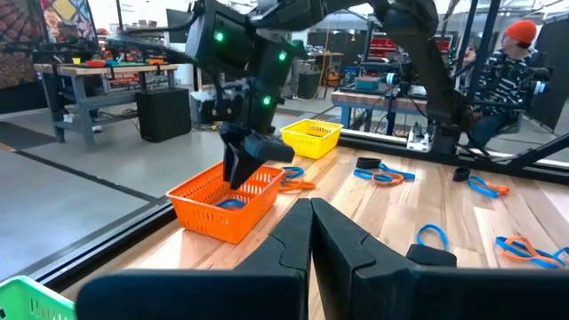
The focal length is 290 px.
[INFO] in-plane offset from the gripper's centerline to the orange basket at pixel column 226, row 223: left by 0.084 m, down by 0.135 m
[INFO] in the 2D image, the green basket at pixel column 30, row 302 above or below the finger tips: below
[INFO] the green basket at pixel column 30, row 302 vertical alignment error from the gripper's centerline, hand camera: down by 0.126 m
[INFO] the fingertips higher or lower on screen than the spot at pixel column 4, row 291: higher
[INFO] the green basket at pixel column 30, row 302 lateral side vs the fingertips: left
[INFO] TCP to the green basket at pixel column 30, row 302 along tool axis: 0.077 m
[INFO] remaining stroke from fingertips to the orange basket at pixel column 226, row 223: 0.209 m
